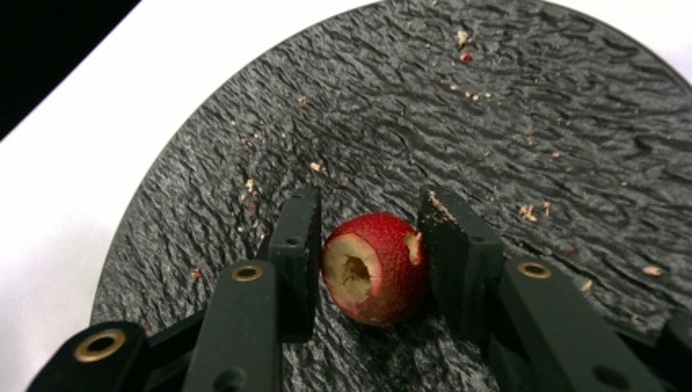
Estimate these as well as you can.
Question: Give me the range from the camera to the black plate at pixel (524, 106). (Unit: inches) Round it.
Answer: 4 inches

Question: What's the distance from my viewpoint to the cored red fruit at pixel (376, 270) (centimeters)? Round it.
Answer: 8 centimeters

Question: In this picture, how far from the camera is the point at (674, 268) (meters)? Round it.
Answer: 0.07 meters

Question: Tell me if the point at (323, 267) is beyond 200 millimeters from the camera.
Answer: No

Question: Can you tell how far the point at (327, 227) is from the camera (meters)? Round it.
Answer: 0.13 meters

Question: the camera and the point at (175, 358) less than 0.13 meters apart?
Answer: Yes

